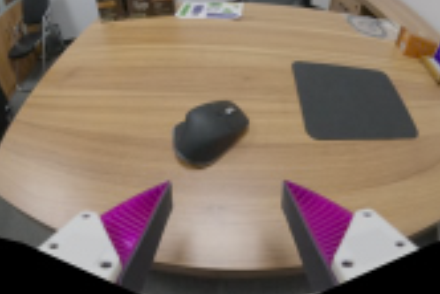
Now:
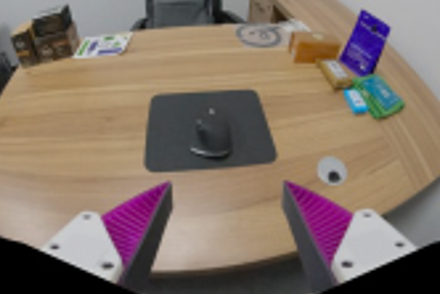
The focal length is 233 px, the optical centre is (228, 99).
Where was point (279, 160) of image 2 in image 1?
[420, 136]
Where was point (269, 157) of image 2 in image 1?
[412, 133]
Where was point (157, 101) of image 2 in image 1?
[300, 67]
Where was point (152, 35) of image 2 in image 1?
[266, 9]
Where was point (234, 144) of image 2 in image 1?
[383, 118]
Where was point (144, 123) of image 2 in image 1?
[291, 87]
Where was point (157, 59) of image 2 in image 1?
[281, 30]
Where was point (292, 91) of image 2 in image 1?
[411, 79]
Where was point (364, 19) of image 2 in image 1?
out of view
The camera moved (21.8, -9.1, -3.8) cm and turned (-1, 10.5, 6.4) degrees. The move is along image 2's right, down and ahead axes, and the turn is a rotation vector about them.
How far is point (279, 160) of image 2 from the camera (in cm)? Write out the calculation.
Match in image 1: (420, 136)
Lens distortion: too large to triangulate
Estimated depth ≈ 43.8 cm
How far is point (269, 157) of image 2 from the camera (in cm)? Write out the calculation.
Match in image 1: (412, 133)
Lens distortion: too large to triangulate
Estimated depth ≈ 43.8 cm
